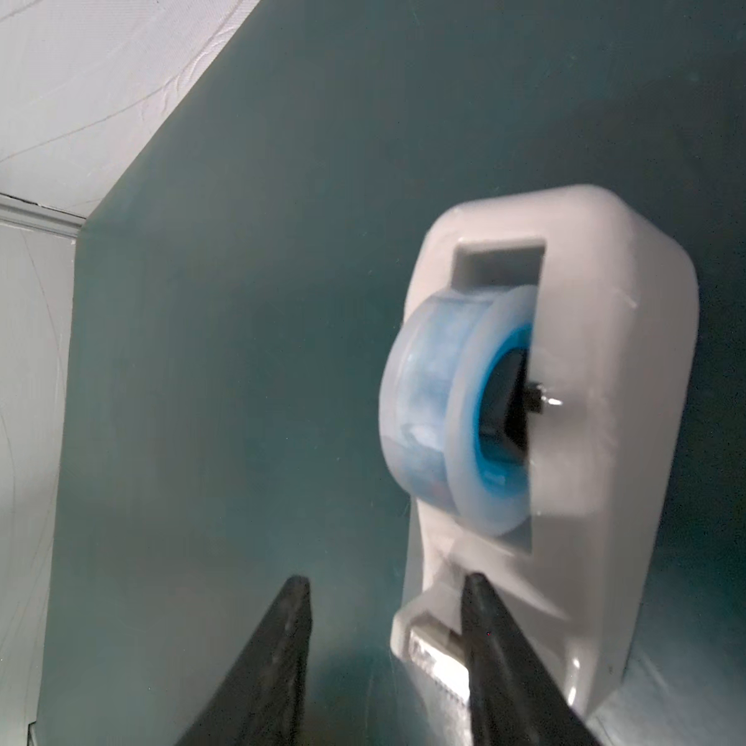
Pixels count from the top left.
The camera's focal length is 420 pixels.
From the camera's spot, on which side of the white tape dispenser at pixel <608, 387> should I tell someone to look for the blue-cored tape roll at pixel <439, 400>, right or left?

Left

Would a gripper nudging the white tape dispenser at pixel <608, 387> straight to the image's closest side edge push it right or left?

Right

